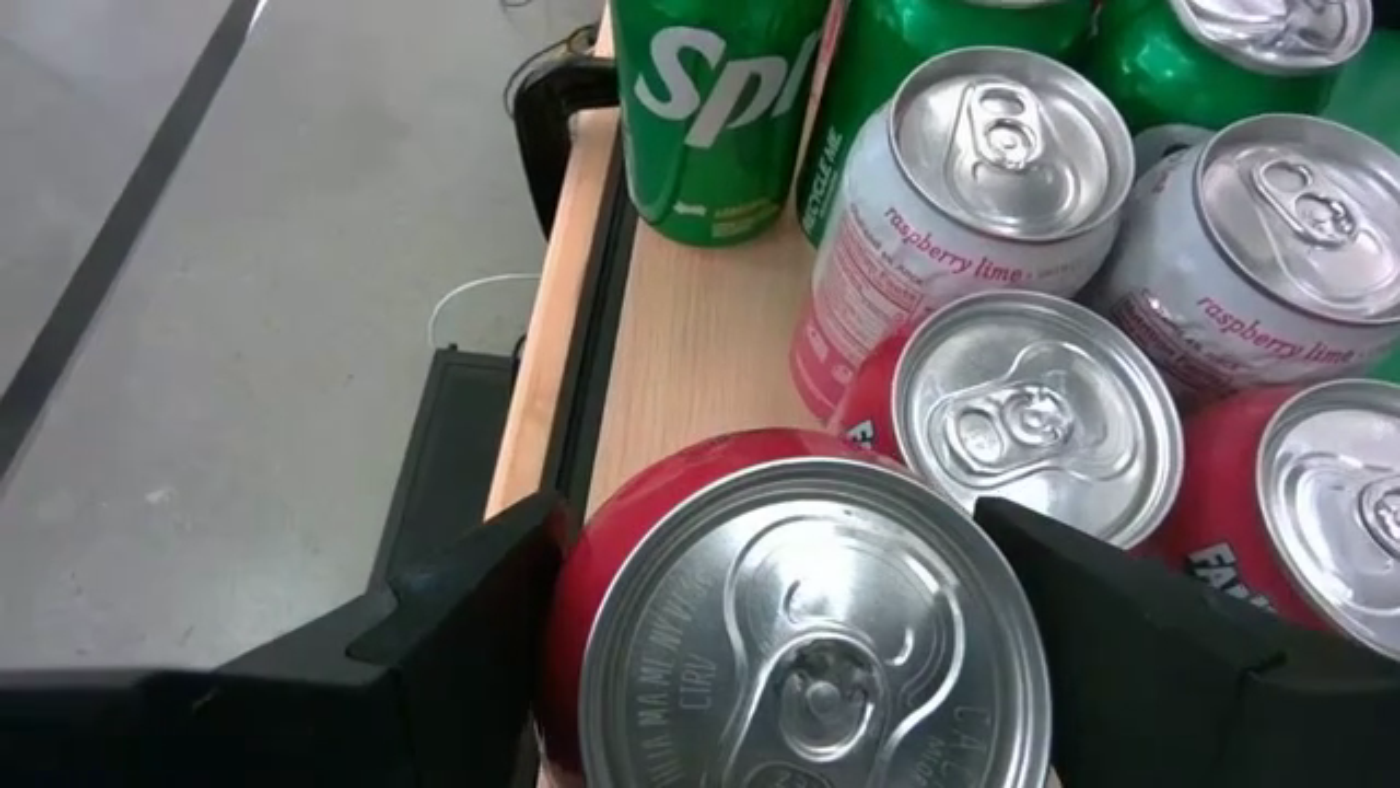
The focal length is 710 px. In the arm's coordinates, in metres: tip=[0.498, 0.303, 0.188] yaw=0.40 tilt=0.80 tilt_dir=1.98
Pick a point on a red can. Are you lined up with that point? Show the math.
Red can: pixel (790, 635)
Where the gripper would land if lowered vertically: (771, 523)
Error right in the image: about -0.001 m
Error up in the image: about -0.019 m
Image right, in the arm's axes = (cos(yaw), sin(yaw)) = (cos(0.40), sin(0.40)) = (0.921, 0.389)
Image up, in the arm's axes = (-sin(yaw), cos(yaw)) = (-0.389, 0.921)
Move = error right * image right + error up * image up = -0.001 * (0.921, 0.389) + (-0.019) * (-0.389, 0.921) = (0.006, -0.018) m
Target = tip + move = (0.498, 0.303) + (0.006, -0.018) = (0.504, 0.285) m
Distance to move = sqrt(0.006^2 + (-0.018)^2) = 0.019 m
Lined up (within 0.02 m)? 0.019 < 0.02, so yes
